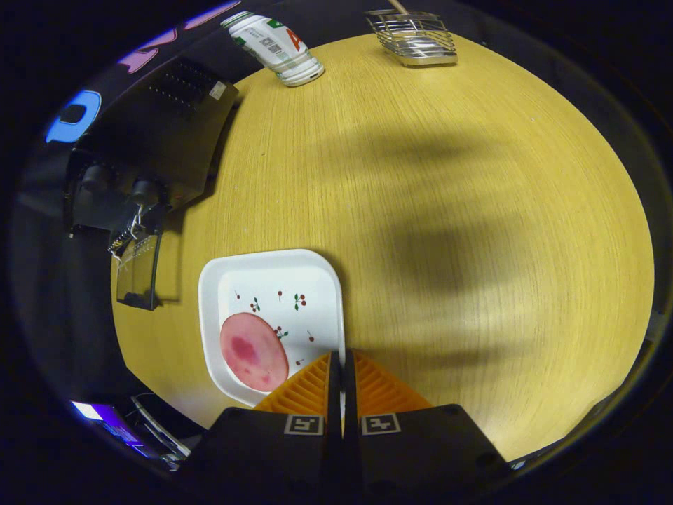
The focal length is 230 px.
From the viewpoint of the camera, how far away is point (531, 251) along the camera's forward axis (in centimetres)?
10.6

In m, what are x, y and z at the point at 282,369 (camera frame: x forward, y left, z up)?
(0.157, 0.044, -0.107)

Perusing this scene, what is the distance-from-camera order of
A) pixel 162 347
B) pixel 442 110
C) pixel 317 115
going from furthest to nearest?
pixel 162 347 → pixel 317 115 → pixel 442 110

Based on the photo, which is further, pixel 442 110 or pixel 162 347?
pixel 162 347

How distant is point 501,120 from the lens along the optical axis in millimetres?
121

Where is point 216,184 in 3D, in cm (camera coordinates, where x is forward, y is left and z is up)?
(23.9, 14.5, 9.4)

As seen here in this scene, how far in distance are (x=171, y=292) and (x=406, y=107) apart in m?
0.372

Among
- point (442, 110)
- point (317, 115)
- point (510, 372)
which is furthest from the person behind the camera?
point (317, 115)

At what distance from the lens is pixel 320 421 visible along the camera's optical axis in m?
0.061

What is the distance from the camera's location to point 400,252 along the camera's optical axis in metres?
0.143

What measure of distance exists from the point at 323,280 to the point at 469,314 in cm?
10.1

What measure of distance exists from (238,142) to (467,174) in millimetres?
260

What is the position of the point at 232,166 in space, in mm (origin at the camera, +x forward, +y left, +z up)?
(232, 122, 116)

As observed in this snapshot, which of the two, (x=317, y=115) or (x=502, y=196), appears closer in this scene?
(x=502, y=196)

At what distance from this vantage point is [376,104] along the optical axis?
0.559 feet

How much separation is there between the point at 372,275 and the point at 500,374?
120 mm

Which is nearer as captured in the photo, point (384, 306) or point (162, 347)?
point (384, 306)

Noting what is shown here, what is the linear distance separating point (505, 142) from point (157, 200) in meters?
0.340

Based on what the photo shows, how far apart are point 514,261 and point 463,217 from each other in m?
0.046

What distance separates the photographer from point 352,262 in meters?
0.155

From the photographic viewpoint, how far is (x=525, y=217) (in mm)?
110

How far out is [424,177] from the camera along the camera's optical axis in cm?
14.3

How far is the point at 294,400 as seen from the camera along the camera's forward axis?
8.4 centimetres
